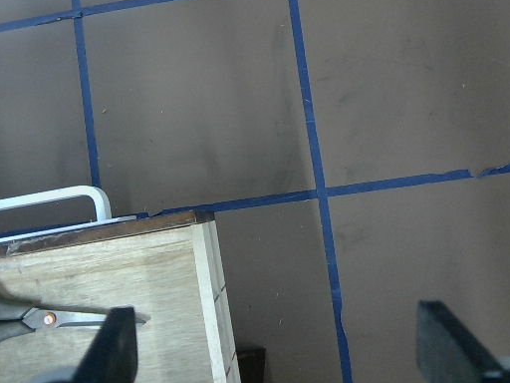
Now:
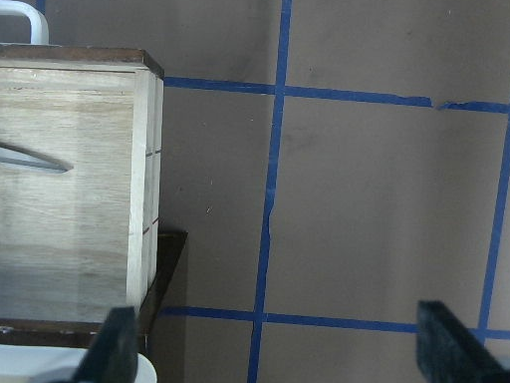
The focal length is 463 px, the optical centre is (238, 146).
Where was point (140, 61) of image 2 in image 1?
[193, 220]
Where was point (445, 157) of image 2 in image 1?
[500, 222]
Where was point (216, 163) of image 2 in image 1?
[278, 274]
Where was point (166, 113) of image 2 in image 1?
[222, 236]
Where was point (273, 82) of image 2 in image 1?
[313, 187]
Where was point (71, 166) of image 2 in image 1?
[148, 317]
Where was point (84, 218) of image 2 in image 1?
[168, 365]
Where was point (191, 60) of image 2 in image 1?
[234, 183]
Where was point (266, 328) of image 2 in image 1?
out of view
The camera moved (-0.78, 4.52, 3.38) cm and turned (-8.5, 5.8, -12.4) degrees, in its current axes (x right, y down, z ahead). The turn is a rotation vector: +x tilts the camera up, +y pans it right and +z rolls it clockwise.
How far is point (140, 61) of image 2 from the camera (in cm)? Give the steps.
In image 1: (193, 220)
Lens distortion: small
Without the rotation = (193, 220) rotated by (8.5, -5.8, 12.4) degrees = (138, 135)
Parallax in y = 135 - 61 = 74 px
Pixels from centre = 135 - 146 = -11 px
Depth = (focal length * move down - pixels from centre * move ahead) / parallax = (463 * 4.52 - (-11) * 3.38) / 74 = (2092.76 - (-37.18)) / 74 = 2129.94 / 74 = 28.8 cm
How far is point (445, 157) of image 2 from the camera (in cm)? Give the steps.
In image 1: (500, 222)
Lens distortion: small
Without the rotation = (500, 222) rotated by (8.5, -5.8, 12.4) degrees = (424, 197)
Parallax in y = 197 - 157 = 40 px
Pixels from centre = 197 - 146 = 51 px
Depth = (focal length * move down - pixels from centre * move ahead) / parallax = (463 * 4.52 - 51 * 3.38) / 40 = (2092.76 - 172.38) / 40 = 1920.38 / 40 = 48.0 cm
